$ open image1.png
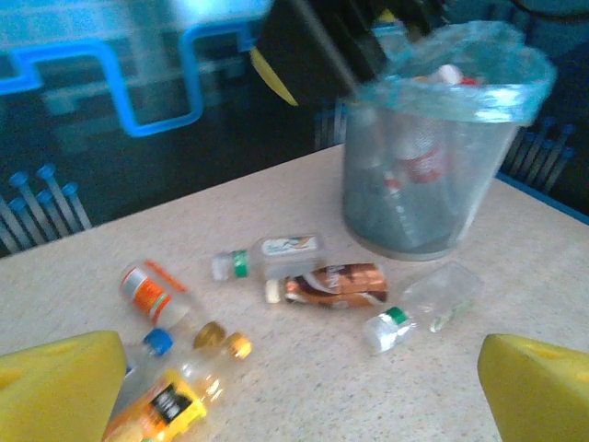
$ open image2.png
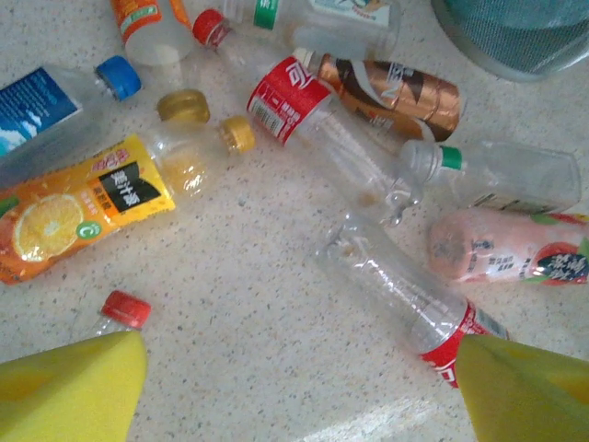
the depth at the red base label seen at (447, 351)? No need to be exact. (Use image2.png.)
28 cm
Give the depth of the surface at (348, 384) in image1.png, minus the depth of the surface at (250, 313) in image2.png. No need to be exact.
12 cm
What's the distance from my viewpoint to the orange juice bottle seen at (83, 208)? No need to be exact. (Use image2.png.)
24 cm
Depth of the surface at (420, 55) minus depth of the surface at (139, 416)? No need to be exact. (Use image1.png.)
21 cm
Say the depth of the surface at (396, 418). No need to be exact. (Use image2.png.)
31 cm
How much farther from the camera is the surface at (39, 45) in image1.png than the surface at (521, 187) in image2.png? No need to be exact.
14 cm
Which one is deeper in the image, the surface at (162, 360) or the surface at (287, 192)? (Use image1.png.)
the surface at (287, 192)
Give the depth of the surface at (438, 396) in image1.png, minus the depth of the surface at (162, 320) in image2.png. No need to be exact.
13 cm
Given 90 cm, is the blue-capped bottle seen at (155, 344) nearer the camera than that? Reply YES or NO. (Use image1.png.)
YES
